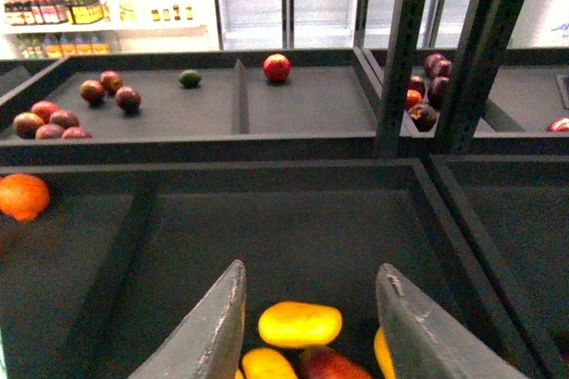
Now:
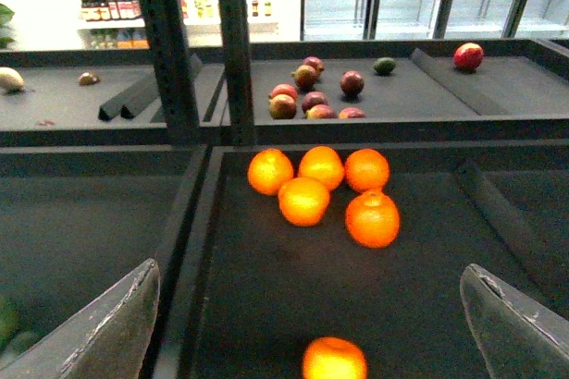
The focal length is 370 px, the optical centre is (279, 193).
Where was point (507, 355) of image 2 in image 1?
on the gripper
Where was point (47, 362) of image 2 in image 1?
on the gripper
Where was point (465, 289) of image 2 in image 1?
on the gripper
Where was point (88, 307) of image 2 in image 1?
on the gripper
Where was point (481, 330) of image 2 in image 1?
on the gripper
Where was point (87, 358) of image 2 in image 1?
on the gripper
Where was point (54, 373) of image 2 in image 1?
on the gripper
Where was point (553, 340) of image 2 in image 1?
on the gripper
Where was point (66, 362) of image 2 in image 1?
on the gripper
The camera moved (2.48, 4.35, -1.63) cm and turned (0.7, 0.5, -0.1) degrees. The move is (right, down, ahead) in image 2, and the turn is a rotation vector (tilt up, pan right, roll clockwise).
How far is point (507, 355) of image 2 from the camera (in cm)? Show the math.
In image 1: it moves with the camera, so can't triangulate
Depth ≈ 8.2 cm
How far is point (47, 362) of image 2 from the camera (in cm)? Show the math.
In image 1: it moves with the camera, so can't triangulate
Depth ≈ 6.4 cm
